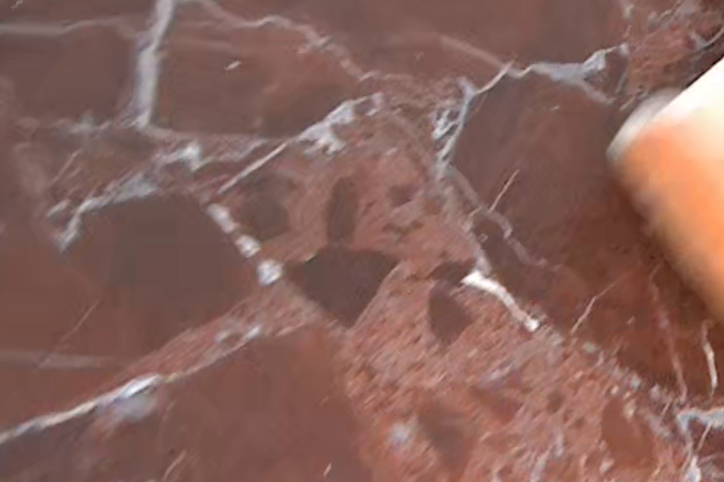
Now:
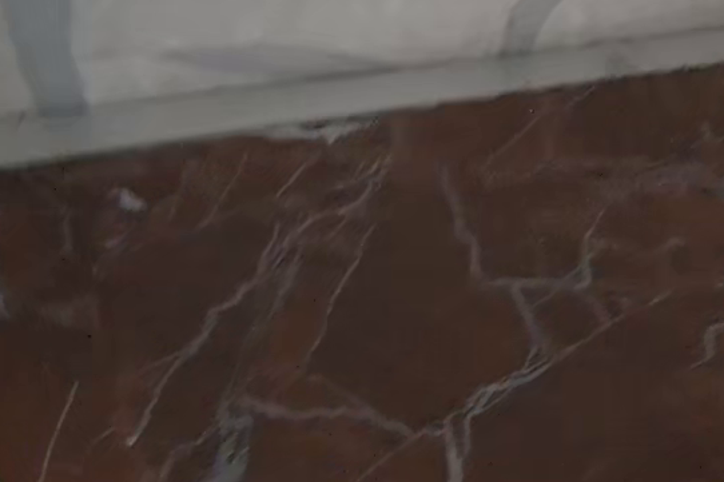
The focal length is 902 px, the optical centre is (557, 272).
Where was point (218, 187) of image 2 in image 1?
out of view
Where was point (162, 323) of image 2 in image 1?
out of view
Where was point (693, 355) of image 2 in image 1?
out of view
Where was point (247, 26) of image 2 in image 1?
out of view
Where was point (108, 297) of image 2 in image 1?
out of view
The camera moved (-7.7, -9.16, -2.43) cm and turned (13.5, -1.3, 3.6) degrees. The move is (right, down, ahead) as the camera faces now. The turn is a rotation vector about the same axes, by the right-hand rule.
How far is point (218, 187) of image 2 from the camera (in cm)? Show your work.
Same point in image 1: out of view, so can't triangulate
Depth ~ 35.7 cm
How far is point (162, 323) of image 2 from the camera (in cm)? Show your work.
Same point in image 1: out of view, so can't triangulate
Depth ~ 32.7 cm
